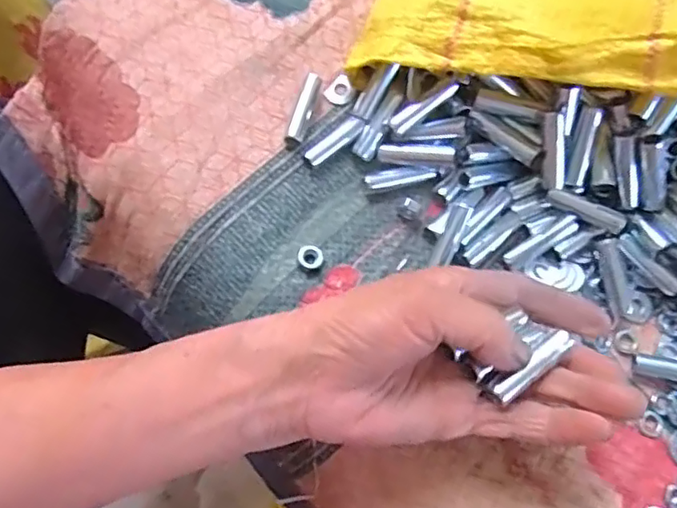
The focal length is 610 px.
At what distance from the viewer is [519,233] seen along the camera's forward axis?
35.3 centimetres

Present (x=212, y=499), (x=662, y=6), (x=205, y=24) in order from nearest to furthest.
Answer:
(x=662, y=6), (x=205, y=24), (x=212, y=499)

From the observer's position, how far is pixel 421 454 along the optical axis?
0.310 m

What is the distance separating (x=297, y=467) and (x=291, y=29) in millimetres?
255

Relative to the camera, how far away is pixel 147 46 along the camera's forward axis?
343 mm

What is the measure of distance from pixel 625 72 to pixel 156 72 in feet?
0.790

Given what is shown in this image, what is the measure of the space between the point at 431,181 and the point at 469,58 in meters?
0.073

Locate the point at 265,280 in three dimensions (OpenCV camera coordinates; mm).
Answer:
(-39, 14, 323)

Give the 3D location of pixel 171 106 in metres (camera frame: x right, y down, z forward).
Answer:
(-0.093, -0.083, 0.333)

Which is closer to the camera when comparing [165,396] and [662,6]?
[165,396]

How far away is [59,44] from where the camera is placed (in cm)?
34.7

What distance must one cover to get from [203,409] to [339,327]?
0.225 ft

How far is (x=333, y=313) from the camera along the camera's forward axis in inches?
10.06

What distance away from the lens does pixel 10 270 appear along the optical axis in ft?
1.089

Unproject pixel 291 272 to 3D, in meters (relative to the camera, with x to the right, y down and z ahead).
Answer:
(-0.026, 0.010, 0.327)

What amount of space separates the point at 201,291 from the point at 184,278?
1.2 centimetres

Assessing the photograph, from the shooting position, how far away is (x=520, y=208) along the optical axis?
354 millimetres

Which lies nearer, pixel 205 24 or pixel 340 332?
pixel 340 332

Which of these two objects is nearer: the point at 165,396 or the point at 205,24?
the point at 165,396

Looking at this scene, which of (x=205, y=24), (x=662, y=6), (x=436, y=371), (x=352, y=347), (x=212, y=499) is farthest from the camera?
(x=212, y=499)

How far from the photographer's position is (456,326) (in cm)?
25.4

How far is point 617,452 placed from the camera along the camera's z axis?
0.335 m
